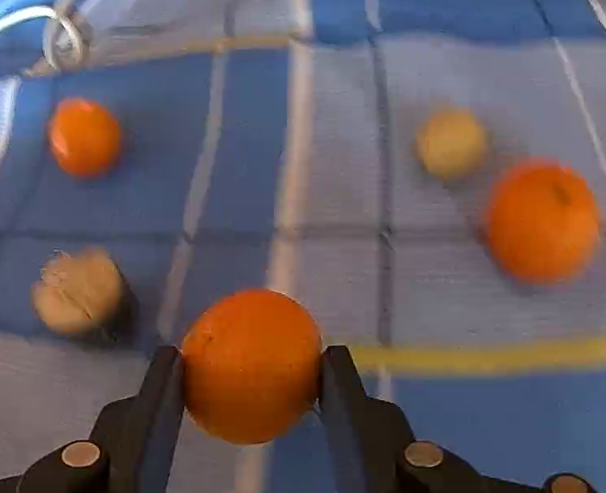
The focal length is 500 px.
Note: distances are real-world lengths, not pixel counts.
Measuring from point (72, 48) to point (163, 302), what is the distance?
0.208 m

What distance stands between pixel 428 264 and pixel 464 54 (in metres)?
0.112

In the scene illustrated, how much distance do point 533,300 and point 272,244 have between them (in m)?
0.096

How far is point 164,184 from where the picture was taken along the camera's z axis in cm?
20.7

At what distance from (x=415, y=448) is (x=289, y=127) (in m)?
0.158

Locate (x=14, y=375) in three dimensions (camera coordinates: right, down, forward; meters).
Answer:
(-0.112, 0.052, 0.168)

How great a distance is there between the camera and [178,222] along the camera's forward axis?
0.643 feet

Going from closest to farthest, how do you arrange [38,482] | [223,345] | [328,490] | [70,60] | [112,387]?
[38,482] < [223,345] < [328,490] < [112,387] < [70,60]

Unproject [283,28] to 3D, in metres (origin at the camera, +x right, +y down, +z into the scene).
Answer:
(-0.008, -0.111, 0.239)

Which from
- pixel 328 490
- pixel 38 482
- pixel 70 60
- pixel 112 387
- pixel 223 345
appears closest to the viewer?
pixel 38 482

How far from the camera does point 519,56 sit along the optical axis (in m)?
0.211

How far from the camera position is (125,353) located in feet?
0.553

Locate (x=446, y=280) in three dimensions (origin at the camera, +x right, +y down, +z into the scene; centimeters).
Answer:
(4.9, 1.2, 16.5)

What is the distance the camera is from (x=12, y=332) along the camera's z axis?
17.9cm

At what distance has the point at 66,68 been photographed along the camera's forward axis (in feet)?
0.846

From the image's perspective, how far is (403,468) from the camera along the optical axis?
0.078 metres

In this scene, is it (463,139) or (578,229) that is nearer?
(578,229)

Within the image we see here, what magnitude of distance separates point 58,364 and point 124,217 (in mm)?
68

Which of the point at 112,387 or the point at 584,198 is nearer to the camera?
the point at 584,198

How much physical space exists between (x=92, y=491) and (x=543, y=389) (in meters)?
0.130

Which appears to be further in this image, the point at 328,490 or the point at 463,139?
the point at 463,139

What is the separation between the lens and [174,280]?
183 mm

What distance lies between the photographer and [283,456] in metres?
0.142
